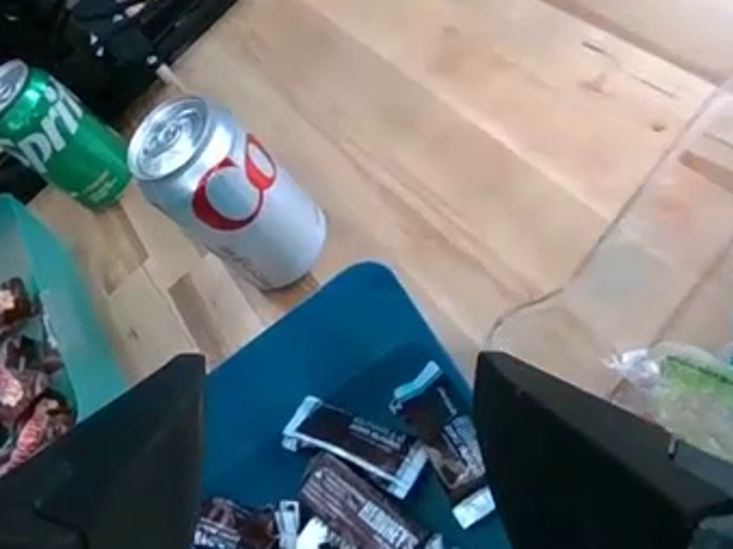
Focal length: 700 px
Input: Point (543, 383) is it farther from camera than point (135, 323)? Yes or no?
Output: No.
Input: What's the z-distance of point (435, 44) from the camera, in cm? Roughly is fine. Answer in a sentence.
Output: The camera is separated from point (435, 44) by 48 cm.
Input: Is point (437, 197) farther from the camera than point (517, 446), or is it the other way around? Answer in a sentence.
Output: When point (437, 197) and point (517, 446) are compared by camera distance, the farther is point (437, 197).
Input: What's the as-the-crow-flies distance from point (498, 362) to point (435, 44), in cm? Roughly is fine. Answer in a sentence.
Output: The Euclidean distance from point (498, 362) to point (435, 44) measures 41 cm.
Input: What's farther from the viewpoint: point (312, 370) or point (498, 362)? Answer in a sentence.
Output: Depth comparison of point (312, 370) and point (498, 362): the farther is point (312, 370).
